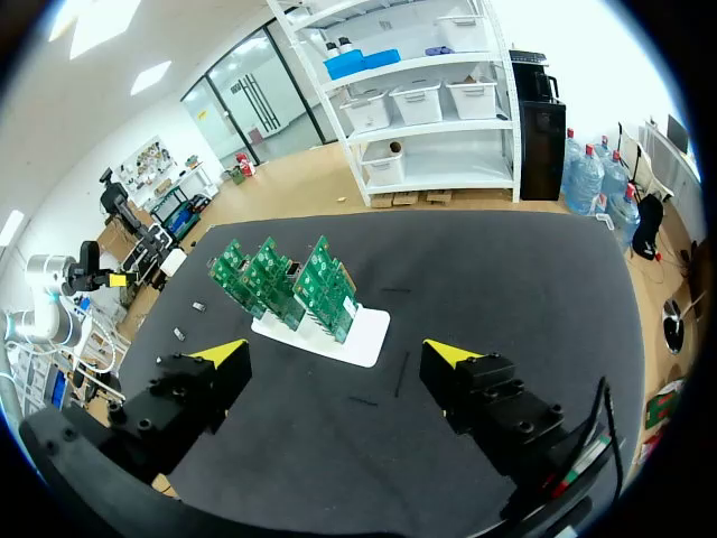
[request] Checking: how far is the point at (351, 241) from my camera right now, in meters? Round it.
[reply] 0.44
[request] Nearer to camera: the point at (315, 458), or the point at (235, 155)?
[reply] point at (315, 458)
[request] How far does the point at (369, 238) lie from the point of view of this shot, in meters? Round it.
[reply] 0.43
[request] Which of the point at (427, 311) and the point at (503, 131) is at the front, depth-wise?
[reply] point at (427, 311)
[request] how far away is the point at (213, 147) from the camera in this shot
I need it in meters. Round it.
[reply] 3.99
[request] Judging from the image, how far is the point at (503, 131) from the point at (427, 311), in meters? Round it.
[reply] 1.78
[request] What is the true 3D distance from the point at (369, 238) to the point at (315, 458), in meters? Round it.
[reply] 0.36
[request] Measure how far the point at (235, 155) and the point at (351, 241) are from each other. I need it in meters. Round it.
[reply] 4.44
